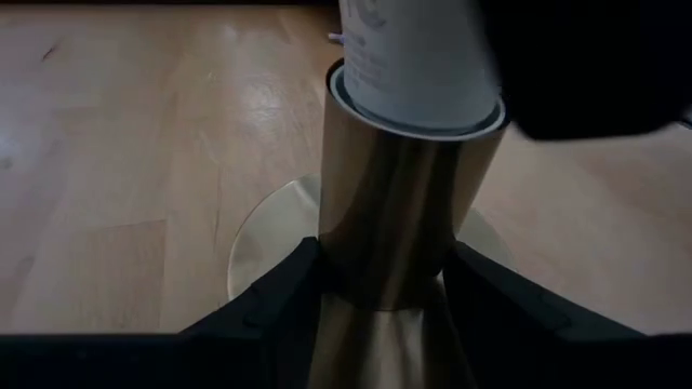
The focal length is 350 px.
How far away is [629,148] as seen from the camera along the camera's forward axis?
0.211 m

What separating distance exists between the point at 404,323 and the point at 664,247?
131 millimetres

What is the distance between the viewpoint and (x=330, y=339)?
10.1 centimetres

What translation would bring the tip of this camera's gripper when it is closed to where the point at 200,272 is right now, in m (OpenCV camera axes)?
(-0.063, 0.008, 0.014)

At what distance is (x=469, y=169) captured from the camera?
0.233 ft

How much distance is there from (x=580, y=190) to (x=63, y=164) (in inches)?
9.78

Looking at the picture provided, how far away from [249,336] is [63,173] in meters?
0.149

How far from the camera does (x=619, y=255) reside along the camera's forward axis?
148 mm

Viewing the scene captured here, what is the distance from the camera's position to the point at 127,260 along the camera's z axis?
0.123 metres

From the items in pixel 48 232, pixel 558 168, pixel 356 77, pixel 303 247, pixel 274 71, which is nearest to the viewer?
pixel 356 77

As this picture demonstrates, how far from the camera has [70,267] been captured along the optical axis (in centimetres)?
11.8

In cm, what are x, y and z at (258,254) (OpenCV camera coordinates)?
(-3.3, 2.1, 12.7)

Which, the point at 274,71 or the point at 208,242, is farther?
the point at 274,71

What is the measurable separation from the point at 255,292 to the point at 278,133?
12.9 cm

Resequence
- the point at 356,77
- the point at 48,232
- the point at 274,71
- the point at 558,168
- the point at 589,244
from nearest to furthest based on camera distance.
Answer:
the point at 356,77, the point at 48,232, the point at 589,244, the point at 558,168, the point at 274,71

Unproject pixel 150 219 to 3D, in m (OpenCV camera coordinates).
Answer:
(-0.078, 0.009, 0.137)

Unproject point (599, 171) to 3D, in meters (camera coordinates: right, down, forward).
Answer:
(0.139, -0.014, 0.192)

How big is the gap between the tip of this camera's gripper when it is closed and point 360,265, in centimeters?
2.0

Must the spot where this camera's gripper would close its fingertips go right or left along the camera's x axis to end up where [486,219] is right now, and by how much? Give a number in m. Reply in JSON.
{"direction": "right", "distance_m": 0.052}

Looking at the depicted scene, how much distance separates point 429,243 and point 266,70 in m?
0.197

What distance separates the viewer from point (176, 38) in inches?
10.61

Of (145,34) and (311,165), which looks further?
(145,34)

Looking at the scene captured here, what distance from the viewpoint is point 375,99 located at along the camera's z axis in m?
0.063

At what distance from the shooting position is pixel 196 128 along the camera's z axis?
0.185 meters

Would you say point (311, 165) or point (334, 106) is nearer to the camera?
point (334, 106)

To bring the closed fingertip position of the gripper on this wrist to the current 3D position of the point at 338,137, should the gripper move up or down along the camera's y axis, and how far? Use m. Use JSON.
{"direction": "up", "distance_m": 0.031}

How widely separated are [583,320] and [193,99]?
0.696ft
